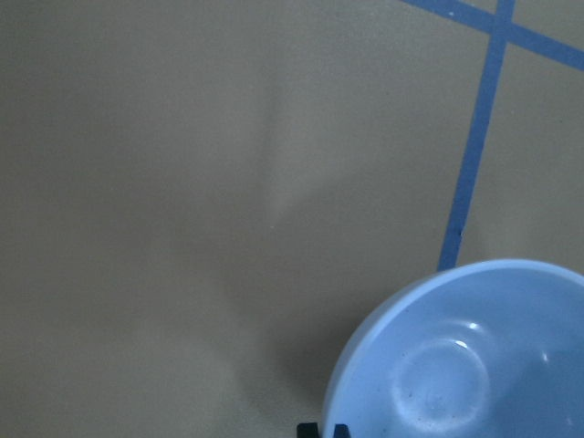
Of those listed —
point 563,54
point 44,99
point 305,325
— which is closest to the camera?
point 44,99

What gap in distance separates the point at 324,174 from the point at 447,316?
8.6 cm

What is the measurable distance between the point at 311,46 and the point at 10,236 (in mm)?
146

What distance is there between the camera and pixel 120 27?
167mm

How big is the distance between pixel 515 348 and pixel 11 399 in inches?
8.49

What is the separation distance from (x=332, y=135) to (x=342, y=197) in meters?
0.029

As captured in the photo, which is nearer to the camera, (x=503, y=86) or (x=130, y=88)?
(x=130, y=88)

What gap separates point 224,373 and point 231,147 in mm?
100

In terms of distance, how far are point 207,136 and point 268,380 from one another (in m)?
0.112

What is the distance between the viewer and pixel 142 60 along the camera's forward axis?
6.68 inches

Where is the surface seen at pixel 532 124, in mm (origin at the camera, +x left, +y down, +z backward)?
(-123, -49, -217)

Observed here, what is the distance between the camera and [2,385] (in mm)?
167

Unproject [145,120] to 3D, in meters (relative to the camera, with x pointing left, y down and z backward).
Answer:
(0.059, -0.041, -0.172)

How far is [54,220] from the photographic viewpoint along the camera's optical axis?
0.167 meters

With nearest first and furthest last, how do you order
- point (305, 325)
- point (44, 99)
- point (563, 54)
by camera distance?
point (44, 99), point (305, 325), point (563, 54)

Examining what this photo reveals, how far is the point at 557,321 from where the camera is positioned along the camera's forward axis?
0.182 metres

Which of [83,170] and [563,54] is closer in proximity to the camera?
[83,170]

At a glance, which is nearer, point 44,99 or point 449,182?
point 44,99

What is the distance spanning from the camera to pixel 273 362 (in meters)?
0.194

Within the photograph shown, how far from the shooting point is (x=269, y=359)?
0.634 feet

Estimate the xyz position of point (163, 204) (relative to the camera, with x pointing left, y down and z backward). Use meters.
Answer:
(0.053, -0.007, -0.176)

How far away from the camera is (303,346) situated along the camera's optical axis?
0.645 feet

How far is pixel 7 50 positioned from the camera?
0.518 feet
